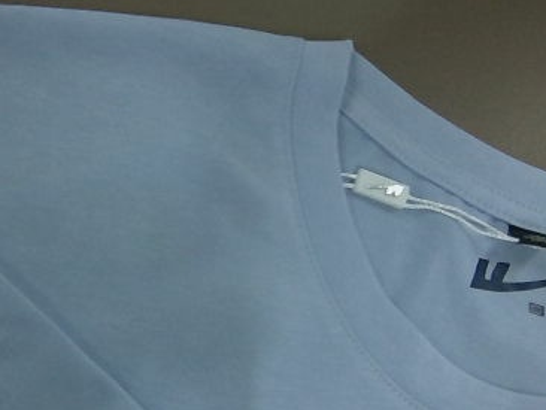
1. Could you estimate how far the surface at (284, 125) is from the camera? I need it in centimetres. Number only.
24.5
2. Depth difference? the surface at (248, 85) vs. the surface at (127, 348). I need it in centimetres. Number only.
3.4
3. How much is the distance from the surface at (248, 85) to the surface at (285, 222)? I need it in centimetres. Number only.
5.0
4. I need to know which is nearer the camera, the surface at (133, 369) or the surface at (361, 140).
surface at (133, 369)
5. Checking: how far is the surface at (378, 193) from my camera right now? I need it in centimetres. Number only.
25.2
